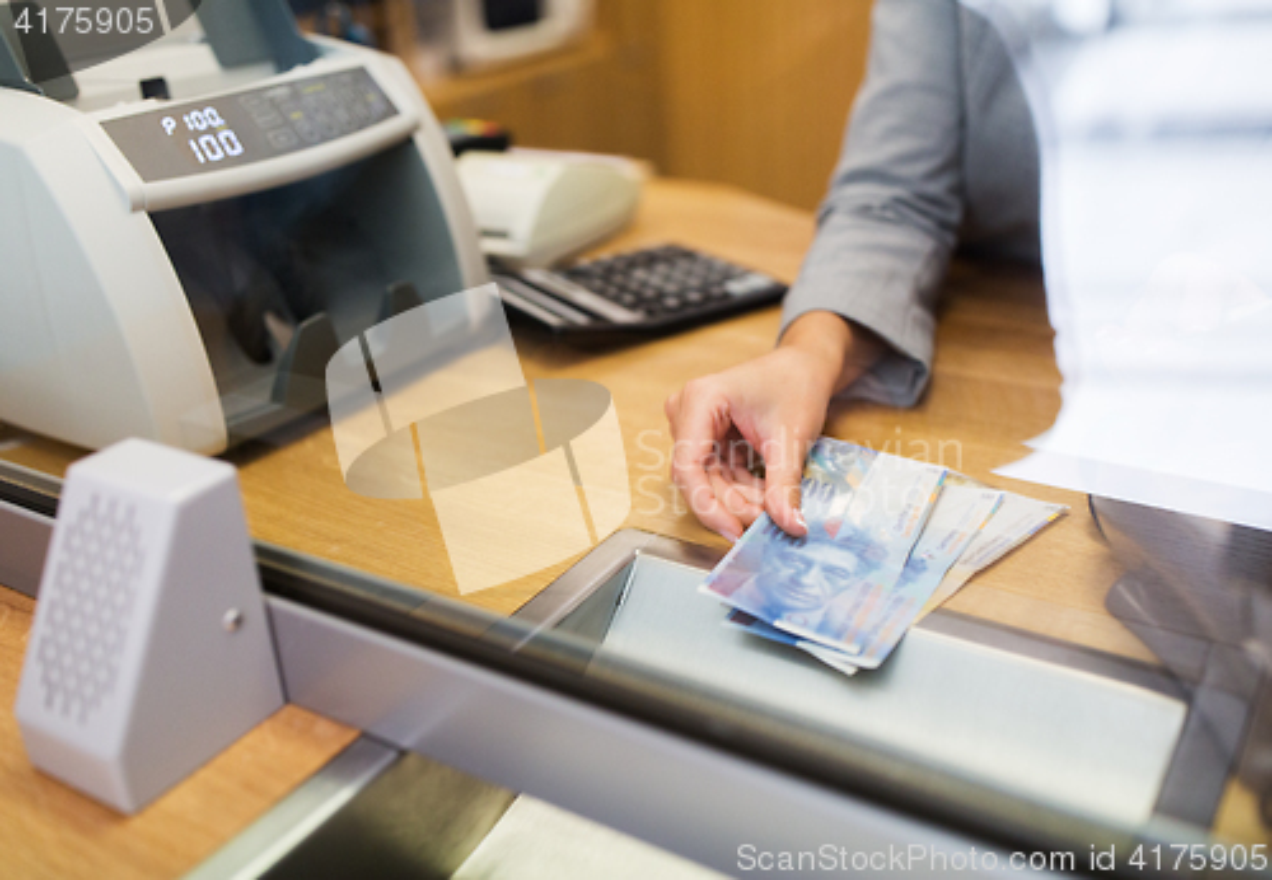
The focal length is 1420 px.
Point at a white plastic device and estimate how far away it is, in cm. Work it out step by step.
Position in the image: (146, 626)
Endpoints: (120, 810), (169, 448)
Apparent size = sqrt((169 - 120)^2 + (810 - 448)^2) = 365 px
True size: about 14.0 cm
Depth = focal length * true size / apparent size = 1420 * 14.0 / 365 = 54.5 cm
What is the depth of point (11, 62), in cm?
67.9
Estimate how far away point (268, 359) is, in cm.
72.1
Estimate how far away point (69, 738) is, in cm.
54.7
